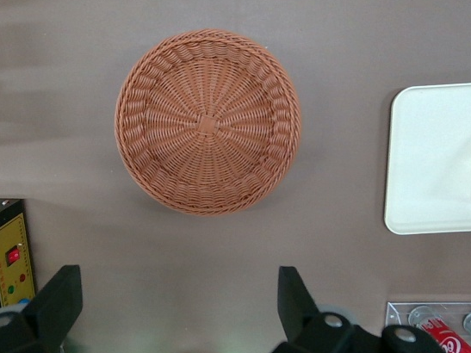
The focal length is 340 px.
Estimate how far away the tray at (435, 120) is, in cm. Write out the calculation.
True size ≈ 26.6 cm
Edges: (432, 86), (432, 232)
Size in pixels = 232 - 86 = 146 px
Depth = focal length * true size / size in pixels = 340 * 26.6 / 146 = 61.9 cm
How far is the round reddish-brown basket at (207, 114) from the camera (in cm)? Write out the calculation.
True size ≈ 29.1 cm
Edges: (207, 29), (207, 214)
Size in pixels = 214 - 29 = 185 px
Depth = focal length * true size / size in pixels = 340 * 29.1 / 185 = 53.5 cm
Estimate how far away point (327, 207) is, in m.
0.611
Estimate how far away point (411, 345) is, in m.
0.091
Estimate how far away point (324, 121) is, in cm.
57.4
